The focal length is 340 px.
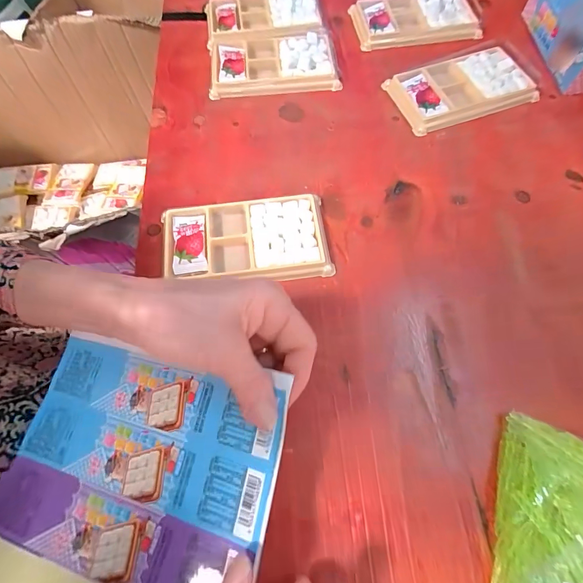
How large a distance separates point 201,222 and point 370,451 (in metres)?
0.219

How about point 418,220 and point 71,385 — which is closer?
point 71,385

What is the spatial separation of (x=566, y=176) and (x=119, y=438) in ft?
1.387

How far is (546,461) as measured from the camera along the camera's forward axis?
208 mm

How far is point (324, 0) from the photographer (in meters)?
0.436

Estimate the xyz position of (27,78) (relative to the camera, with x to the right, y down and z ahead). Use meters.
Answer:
(-0.482, -0.388, 0.623)

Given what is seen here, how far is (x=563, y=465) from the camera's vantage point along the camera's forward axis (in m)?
0.204

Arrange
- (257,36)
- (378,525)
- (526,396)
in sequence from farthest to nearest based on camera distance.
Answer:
1. (257,36)
2. (526,396)
3. (378,525)

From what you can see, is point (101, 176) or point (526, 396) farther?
point (101, 176)

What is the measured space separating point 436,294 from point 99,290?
0.228 m

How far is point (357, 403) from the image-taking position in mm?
237

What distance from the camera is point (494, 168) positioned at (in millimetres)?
327

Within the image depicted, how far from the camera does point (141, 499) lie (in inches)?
7.87

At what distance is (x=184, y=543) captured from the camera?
186mm

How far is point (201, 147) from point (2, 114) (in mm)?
621

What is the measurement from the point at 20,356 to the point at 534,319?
17.77 inches

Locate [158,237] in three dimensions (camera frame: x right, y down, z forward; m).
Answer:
(-0.115, -0.046, 0.294)

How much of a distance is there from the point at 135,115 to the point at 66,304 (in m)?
0.629

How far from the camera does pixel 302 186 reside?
315 mm

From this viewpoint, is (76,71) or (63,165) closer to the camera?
(76,71)

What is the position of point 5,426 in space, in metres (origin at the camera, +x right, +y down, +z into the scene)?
(-0.214, 0.101, 0.255)

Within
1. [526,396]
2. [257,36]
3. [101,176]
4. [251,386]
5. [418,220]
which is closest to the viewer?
[251,386]

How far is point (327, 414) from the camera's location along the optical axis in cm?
23.7
